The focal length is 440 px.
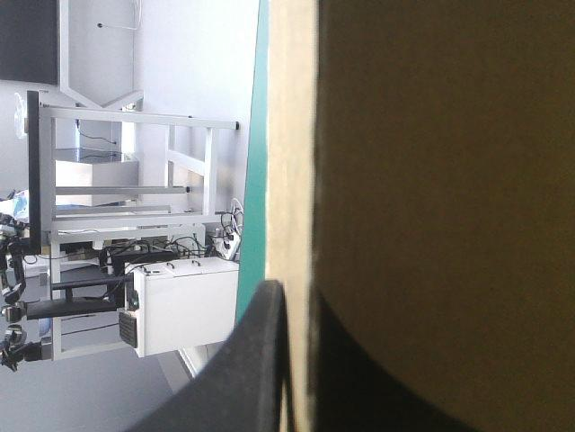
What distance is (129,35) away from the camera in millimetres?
3560

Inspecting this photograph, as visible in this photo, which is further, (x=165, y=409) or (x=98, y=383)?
(x=98, y=383)

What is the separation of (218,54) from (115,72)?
150.4cm

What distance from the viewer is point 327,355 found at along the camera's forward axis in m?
0.079

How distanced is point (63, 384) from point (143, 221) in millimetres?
1261

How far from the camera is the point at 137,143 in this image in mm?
3715

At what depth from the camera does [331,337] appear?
8.6cm

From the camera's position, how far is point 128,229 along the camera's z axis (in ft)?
8.152

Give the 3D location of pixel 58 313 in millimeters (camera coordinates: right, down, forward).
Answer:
(-1146, 610, 2286)

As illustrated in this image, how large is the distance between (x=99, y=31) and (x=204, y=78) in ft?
4.613

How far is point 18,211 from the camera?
97.98 inches

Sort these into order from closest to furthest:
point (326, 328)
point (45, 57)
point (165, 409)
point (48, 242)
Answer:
point (165, 409) < point (326, 328) < point (48, 242) < point (45, 57)

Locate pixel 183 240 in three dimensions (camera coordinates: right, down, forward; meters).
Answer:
(-0.618, 0.289, 2.740)

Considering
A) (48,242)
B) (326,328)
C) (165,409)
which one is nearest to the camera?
(165,409)

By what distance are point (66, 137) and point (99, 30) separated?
863mm

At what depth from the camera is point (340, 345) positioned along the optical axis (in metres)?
0.083

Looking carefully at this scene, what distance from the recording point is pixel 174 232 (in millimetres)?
2607

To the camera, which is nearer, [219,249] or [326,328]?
[326,328]

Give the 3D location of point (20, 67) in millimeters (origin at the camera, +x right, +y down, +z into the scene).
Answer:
(-1862, -895, 3172)

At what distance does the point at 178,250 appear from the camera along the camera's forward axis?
2689 millimetres

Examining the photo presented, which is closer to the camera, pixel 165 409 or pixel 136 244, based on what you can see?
pixel 165 409

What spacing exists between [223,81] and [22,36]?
1.765 m
